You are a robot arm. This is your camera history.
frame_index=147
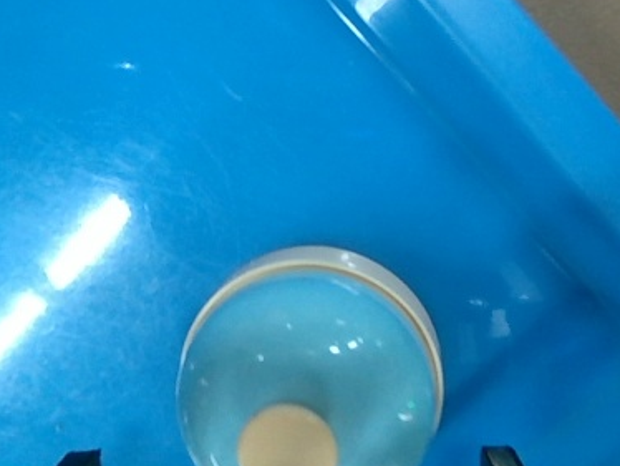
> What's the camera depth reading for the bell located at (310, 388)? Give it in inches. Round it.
5
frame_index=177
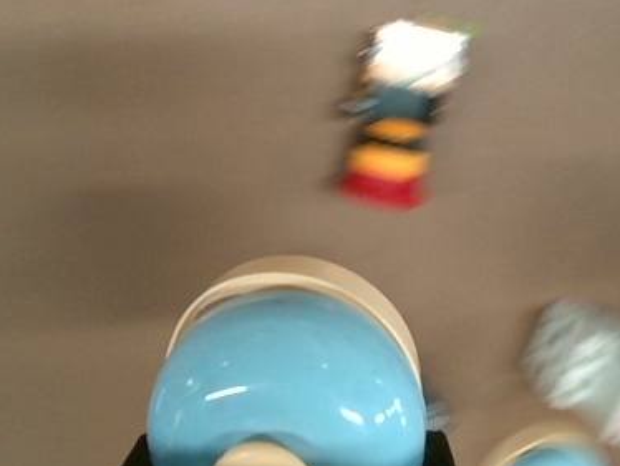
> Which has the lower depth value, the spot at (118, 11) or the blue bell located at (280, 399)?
blue bell located at (280, 399)
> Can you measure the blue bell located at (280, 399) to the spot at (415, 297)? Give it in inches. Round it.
9
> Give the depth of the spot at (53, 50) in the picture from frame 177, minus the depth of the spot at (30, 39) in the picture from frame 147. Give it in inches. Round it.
5
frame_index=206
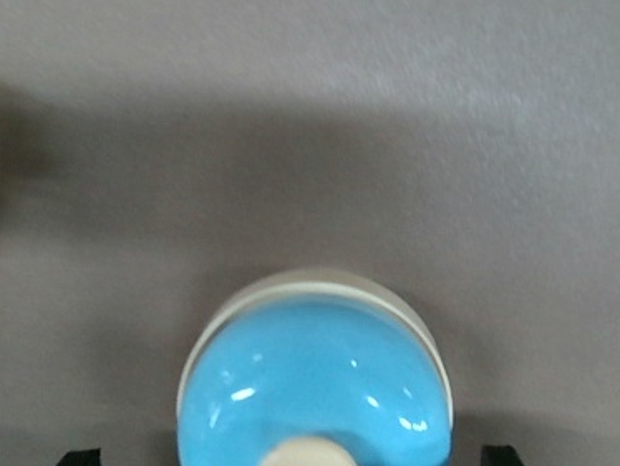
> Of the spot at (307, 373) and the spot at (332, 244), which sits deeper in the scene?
spot at (332, 244)
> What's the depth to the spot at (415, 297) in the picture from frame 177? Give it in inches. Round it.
13
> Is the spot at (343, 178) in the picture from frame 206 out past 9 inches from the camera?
No
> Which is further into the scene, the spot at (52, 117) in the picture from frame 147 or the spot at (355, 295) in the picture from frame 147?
spot at (52, 117) in the picture from frame 147
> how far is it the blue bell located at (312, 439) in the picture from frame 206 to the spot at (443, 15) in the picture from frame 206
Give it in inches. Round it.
4
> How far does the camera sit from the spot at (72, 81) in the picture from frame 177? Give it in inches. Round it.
11
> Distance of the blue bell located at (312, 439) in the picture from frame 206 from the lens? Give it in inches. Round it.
5
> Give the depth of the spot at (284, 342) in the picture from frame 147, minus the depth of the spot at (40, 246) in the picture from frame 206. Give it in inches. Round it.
-1
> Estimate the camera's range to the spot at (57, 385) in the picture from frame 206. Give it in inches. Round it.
6
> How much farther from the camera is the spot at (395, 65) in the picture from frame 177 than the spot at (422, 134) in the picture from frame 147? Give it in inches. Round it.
4
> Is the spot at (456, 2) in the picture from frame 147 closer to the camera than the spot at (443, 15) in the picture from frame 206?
Yes
